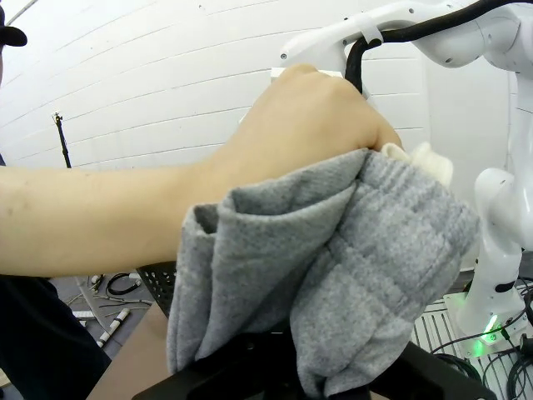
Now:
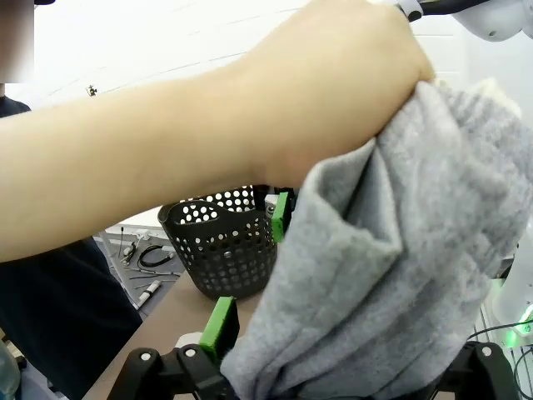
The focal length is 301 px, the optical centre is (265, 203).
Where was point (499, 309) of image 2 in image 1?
[463, 321]
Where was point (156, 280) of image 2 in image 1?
[125, 308]
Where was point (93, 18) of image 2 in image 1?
[60, 43]
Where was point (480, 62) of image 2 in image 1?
[438, 81]
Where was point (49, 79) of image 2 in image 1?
[16, 104]
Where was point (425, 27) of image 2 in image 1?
[385, 50]
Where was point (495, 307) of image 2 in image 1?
[459, 320]
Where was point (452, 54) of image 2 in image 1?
[411, 75]
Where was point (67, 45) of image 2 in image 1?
[34, 69]
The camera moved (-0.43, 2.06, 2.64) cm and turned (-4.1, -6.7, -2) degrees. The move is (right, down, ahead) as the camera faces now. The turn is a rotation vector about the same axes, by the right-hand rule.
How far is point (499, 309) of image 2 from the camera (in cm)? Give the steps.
Match in image 1: (463, 321)
Lens distortion: too large to triangulate
Estimated depth ≈ 53.2 cm
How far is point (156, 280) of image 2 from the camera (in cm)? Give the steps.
Match in image 1: (125, 308)
Lens distortion: too large to triangulate
Estimated depth ≈ 191.2 cm
